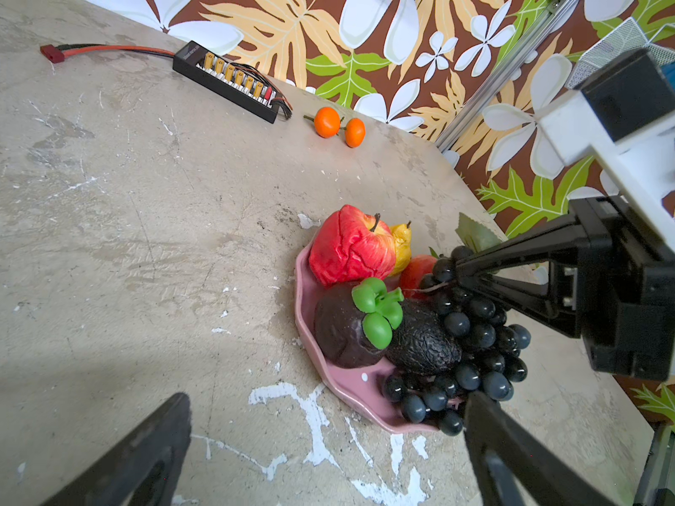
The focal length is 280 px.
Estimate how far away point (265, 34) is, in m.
0.49
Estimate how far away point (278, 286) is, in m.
0.25
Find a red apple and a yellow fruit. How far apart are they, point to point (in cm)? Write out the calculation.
Red apple: at (354, 243), depth ≈ 22.6 cm
Yellow fruit: at (402, 232), depth ≈ 27.9 cm
Gap across the image ≈ 5.3 cm
Depth gap = 27.9 - 22.6 = 5.3 cm
Total distance = √(gap across the image² + depth gap²) = √(5.3² + 5.3²) = 7.5 cm
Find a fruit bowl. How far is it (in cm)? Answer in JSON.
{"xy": [354, 385], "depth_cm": 22.3}
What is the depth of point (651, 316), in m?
0.14
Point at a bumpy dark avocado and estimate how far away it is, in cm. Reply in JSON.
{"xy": [424, 350], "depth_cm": 22.4}
